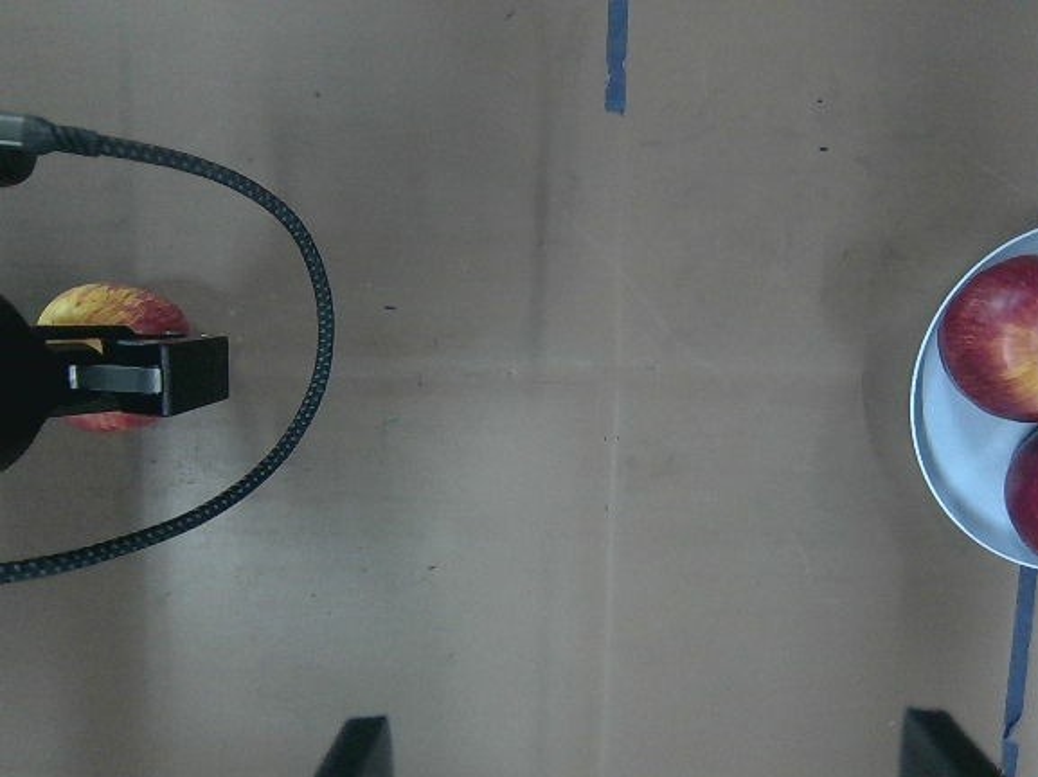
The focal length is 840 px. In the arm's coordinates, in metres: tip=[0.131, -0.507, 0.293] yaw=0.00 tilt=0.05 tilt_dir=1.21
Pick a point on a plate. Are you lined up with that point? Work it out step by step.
Plate: at (965, 445)
Where the gripper would land: (597, 510)
Error right in the picture ≈ 0.195 m
Error up in the picture ≈ 0.032 m
Picture right, in the arm's axes = (cos(yaw), sin(yaw)) = (cos(0.00), sin(0.00)) = (1.000, 0.000)
Picture up, in the arm's axes = (-sin(yaw), cos(yaw)) = (0.000, 1.000)
Move = error right × picture right + error up × picture up = 0.195 × (1.000, 0.000) + 0.032 × (0.000, 1.000) = (0.195, 0.032) m
Goal = tip + move = (0.131, -0.507) + (0.195, 0.032) = (0.326, -0.475) m
Distance to move = √(0.195² + 0.032²) = 0.198 m
Lined up (within 0.02 m)? 0.198 ≥ 0.02, so no
